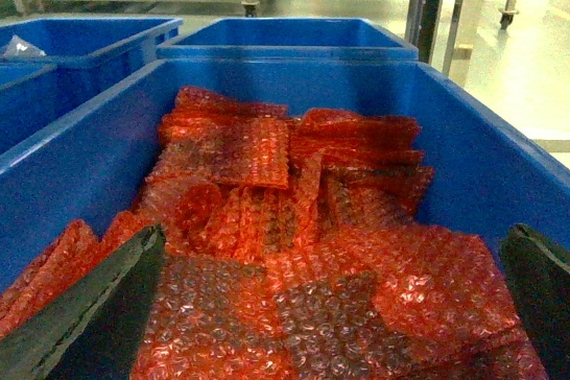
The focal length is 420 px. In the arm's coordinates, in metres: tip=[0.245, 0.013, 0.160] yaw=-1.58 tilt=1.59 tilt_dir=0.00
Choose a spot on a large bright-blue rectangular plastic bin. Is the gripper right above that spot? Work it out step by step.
Large bright-blue rectangular plastic bin: at (40, 200)
Spot straight below the gripper: below the picture
Error right in the picture ~ -0.175 m
Error up in the picture ~ 0.137 m
Picture right, in the arm's axes = (cos(yaw), sin(yaw)) = (cos(-1.58), sin(-1.58)) = (-0.009, -1.000)
Picture up, in the arm's axes = (-sin(yaw), cos(yaw)) = (1.000, -0.009)
Move = error right * picture right + error up * picture up = -0.175 * (-0.009, -1.000) + 0.137 * (1.000, -0.009) = (0.139, 0.174) m
Target = tip + move = (0.245, 0.013) + (0.139, 0.174) = (0.384, 0.187) m
Length of the move = sqrt(0.139**2 + 0.174**2) = 0.223 m
Lined up (within 0.02 m)? 0.223 >= 0.02, so no
